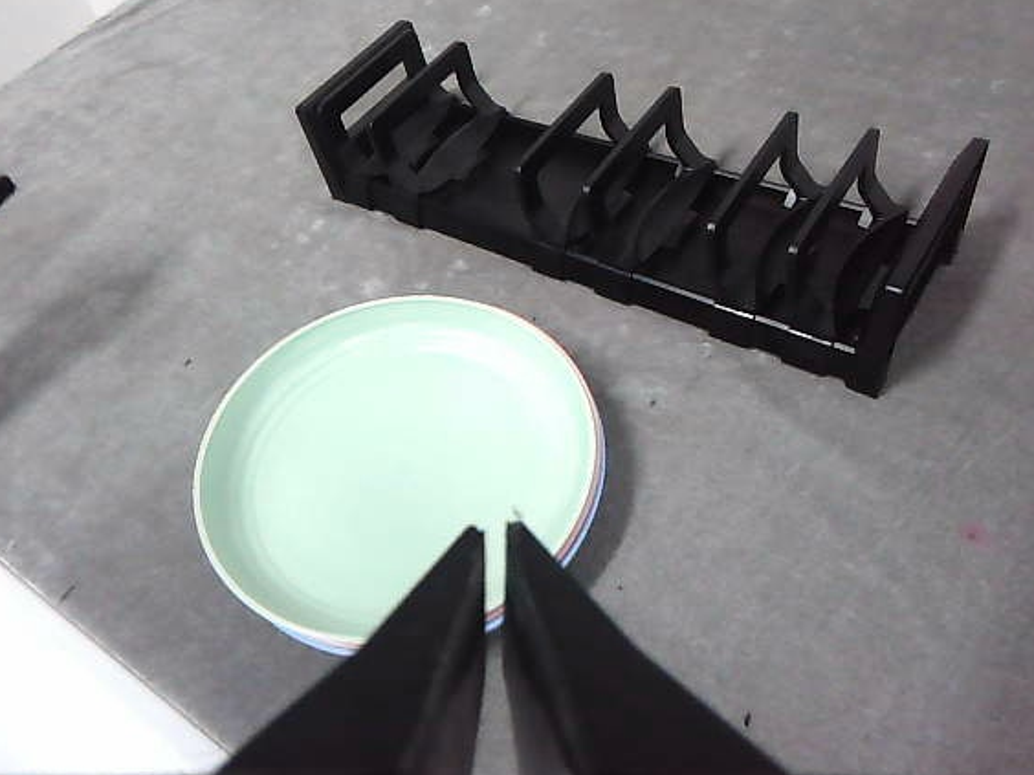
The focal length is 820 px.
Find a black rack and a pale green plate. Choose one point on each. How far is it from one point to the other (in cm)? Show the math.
Black rack: at (803, 273), depth: about 41.3 cm
Pale green plate: at (409, 420), depth: about 46.1 cm
Offset across the image: about 21.6 cm
Depth offset = 46.1 - 41.3 = 4.8 cm
Total distance = sqrt(offset across the image^2 + depth offset^2) = sqrt(21.6^2 + 4.8^2) = 22.1 cm
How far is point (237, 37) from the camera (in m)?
0.818
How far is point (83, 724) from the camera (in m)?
0.396
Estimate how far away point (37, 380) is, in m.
0.557
